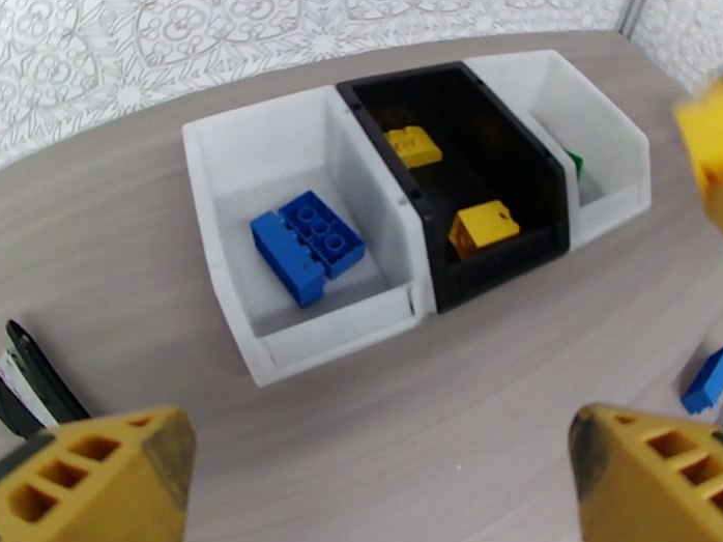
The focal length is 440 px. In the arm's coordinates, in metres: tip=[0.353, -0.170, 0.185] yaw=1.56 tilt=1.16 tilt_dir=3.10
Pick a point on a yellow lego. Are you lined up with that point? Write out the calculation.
Yellow lego: at (484, 224)
Spot straight below the gripper: (352, 489)
Gap right in the picture ≈ 0.089 m
Gap up in the picture ≈ 0.177 m
Picture right, in the arm's axes = (cos(yaw), sin(yaw)) = (cos(1.56), sin(1.56)) = (0.011, 1.000)
Picture up, in the arm's axes = (-sin(yaw), cos(yaw)) = (-1.000, 0.011)
Move = gap right × picture right + gap up × picture up = 0.089 × (0.011, 1.000) + 0.177 × (-1.000, 0.011) = (-0.176, 0.091) m
Goal = tip + move = (0.353, -0.170) + (-0.176, 0.091) = (0.177, -0.079) m
Length of the move = √((-0.176)² + 0.091²) = 0.198 m
Lined up (within 0.02 m)? 0.198 ≥ 0.02, so no
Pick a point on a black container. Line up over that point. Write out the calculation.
Black container: at (492, 155)
Spot straight below the gripper: (352, 489)
Gap right in the picture ≈ 0.107 m
Gap up in the picture ≈ 0.247 m
Picture right, in the arm's axes = (cos(yaw), sin(yaw)) = (cos(1.56), sin(1.56)) = (0.011, 1.000)
Picture up, in the arm's axes = (-sin(yaw), cos(yaw)) = (-1.000, 0.011)
Move = gap right × picture right + gap up × picture up = 0.107 × (0.011, 1.000) + 0.247 × (-1.000, 0.011) = (-0.246, 0.110) m
Goal = tip + move = (0.353, -0.170) + (-0.246, 0.110) = (0.107, -0.060) m
Length of the move = √((-0.246)² + 0.110²) = 0.269 m
Lined up before moving (within 0.02 m)? 0.269 ≥ 0.02, so no
